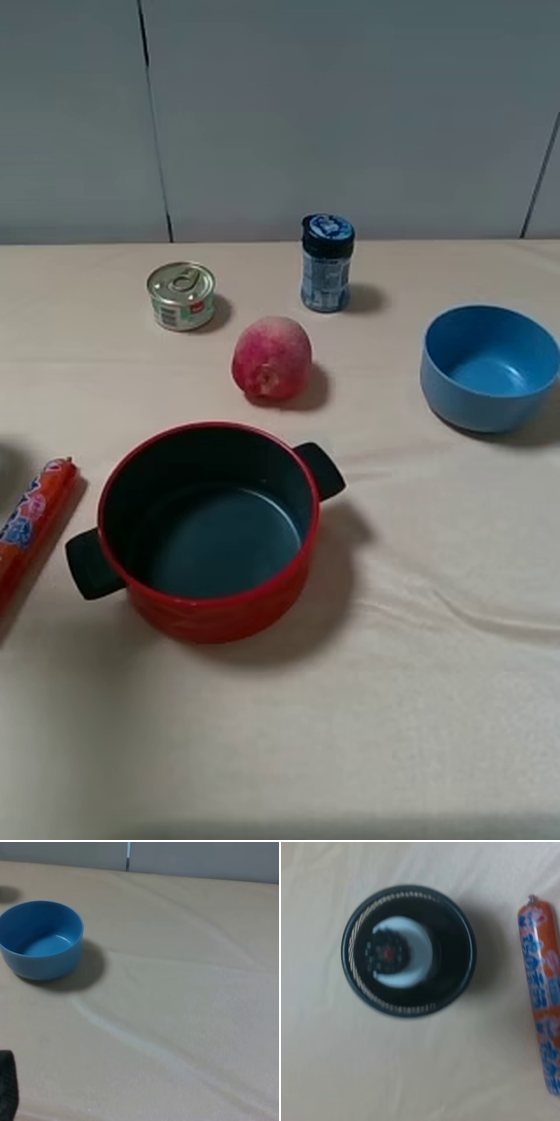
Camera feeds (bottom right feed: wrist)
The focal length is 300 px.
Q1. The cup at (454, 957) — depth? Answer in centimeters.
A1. Roughly 21.7 cm from the viewpoint.

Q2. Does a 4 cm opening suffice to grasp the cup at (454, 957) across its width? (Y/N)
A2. N

